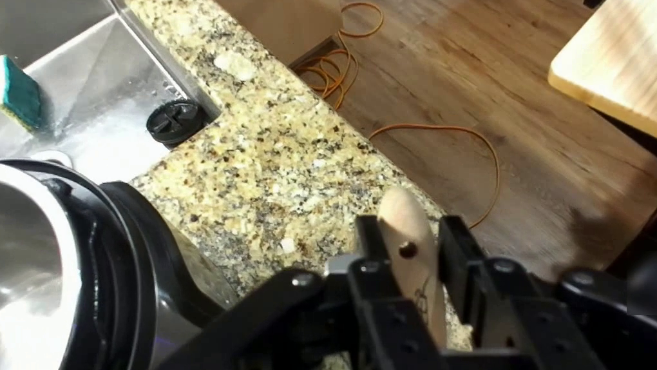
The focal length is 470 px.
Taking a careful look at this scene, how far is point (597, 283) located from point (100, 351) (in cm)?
20.2

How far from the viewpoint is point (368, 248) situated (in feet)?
0.475

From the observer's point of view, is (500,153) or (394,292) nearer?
(394,292)

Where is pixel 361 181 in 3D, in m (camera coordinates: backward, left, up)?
(-0.464, -0.032, 0.003)

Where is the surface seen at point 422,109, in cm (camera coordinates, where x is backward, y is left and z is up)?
(-157.4, -30.9, 24.8)

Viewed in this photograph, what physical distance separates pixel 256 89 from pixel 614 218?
1.150 metres

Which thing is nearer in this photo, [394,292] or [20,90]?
[394,292]

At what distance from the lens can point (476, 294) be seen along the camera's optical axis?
13.2 centimetres

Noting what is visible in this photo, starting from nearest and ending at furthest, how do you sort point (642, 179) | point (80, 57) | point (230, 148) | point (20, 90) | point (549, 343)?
point (549, 343) < point (230, 148) < point (20, 90) < point (80, 57) < point (642, 179)

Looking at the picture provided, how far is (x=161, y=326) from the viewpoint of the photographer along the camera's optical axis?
0.240 m

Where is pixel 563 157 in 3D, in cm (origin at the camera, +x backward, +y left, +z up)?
(-140.3, -69.5, 8.0)

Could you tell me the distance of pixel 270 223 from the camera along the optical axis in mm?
458

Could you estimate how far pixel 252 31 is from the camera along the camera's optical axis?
57.61 inches

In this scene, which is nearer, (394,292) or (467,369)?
(467,369)

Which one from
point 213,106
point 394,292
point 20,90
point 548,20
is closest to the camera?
point 394,292

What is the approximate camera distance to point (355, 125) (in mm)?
1582

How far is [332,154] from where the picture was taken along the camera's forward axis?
1.596ft

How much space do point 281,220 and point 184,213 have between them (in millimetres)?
104

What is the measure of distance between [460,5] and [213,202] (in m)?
1.586

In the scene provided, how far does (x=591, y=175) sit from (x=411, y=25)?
32.72 inches

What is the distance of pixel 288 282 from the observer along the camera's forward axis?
0.119 meters

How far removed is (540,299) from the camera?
0.349 feet

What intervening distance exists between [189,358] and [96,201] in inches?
8.18
